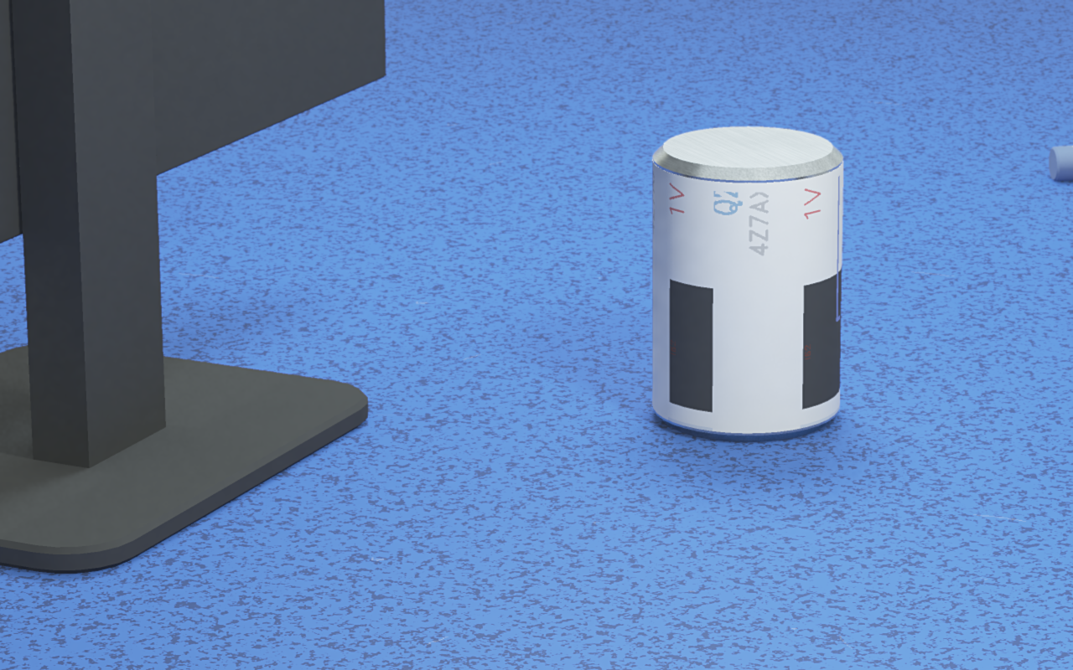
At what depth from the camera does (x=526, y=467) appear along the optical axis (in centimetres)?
152.8

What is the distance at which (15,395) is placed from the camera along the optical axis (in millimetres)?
1587

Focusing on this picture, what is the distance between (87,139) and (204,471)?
0.432 ft

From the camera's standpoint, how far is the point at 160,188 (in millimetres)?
1939

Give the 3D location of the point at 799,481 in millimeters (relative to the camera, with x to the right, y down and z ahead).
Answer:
(99, 55, 1509)

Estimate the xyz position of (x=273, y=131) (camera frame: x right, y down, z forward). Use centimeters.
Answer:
(-13.4, -10.4, 204.6)

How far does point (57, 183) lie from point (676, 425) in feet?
0.866

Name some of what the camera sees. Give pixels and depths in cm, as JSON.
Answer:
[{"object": "can", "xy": [747, 283], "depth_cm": 153.3}]

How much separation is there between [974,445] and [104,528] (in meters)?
0.345

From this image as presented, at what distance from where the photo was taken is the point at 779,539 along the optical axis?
1447 mm

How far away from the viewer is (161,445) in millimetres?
1526

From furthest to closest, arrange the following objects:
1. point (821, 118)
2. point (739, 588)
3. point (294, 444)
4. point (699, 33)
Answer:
point (699, 33)
point (821, 118)
point (294, 444)
point (739, 588)

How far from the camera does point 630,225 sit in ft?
6.119

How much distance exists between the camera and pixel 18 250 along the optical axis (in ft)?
6.008

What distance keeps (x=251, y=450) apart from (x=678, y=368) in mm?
170

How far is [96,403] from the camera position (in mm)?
1499

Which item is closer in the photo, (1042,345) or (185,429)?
(185,429)

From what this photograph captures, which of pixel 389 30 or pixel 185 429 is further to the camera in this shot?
pixel 389 30
